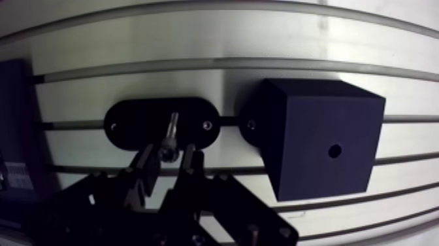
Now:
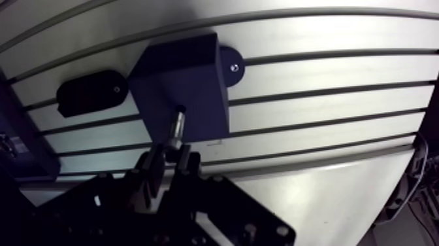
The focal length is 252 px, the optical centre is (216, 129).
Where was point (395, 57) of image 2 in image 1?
out of view
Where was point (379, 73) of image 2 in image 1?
out of view
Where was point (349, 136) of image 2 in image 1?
[413, 207]
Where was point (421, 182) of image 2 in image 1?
out of view
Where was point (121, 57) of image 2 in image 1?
[224, 84]
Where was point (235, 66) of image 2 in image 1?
hidden
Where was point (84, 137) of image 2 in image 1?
hidden
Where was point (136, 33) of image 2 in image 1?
[251, 59]
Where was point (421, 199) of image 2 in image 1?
out of view
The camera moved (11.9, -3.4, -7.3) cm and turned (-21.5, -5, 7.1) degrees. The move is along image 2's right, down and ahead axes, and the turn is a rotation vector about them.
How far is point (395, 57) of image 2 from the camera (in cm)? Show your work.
Same point in image 1: out of view, so can't triangulate
Depth ≈ 24.1 cm
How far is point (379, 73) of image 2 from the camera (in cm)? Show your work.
Same point in image 1: out of view, so can't triangulate
Depth ≈ 25.7 cm
